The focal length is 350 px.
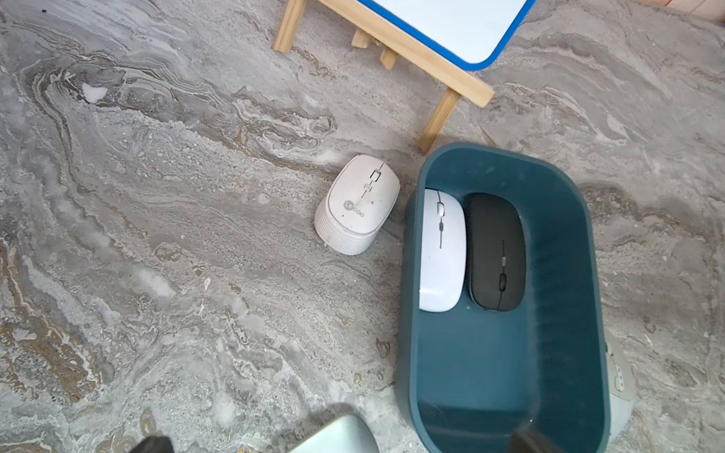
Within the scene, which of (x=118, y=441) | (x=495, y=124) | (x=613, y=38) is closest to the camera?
(x=118, y=441)

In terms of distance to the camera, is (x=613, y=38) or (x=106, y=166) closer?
(x=106, y=166)

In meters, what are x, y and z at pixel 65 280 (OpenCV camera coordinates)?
(-0.232, 0.039, 0.262)

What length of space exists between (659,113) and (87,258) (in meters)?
0.655

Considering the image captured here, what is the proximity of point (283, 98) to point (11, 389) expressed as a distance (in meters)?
0.309

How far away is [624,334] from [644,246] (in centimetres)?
10.3

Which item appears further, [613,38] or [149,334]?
[613,38]

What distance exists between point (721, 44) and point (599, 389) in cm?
57.4

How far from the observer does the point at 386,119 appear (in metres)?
0.379

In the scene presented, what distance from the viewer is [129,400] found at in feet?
0.819

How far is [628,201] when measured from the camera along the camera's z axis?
42.7 centimetres

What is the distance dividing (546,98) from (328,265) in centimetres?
32.9

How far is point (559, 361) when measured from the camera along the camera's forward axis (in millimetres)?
309

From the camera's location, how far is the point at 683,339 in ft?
1.277

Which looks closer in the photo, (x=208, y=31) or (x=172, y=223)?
(x=172, y=223)

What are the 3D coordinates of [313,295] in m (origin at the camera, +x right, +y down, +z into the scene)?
(-0.044, 0.058, 0.306)

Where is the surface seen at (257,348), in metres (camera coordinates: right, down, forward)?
(-0.086, 0.094, 0.282)

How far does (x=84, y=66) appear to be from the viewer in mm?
318

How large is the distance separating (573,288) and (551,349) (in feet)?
0.177

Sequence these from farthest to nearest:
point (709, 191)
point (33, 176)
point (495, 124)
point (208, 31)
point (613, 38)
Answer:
point (613, 38)
point (709, 191)
point (495, 124)
point (208, 31)
point (33, 176)

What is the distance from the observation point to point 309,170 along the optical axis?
340 millimetres

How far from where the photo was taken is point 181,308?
10.90 inches

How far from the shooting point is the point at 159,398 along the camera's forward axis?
255 mm
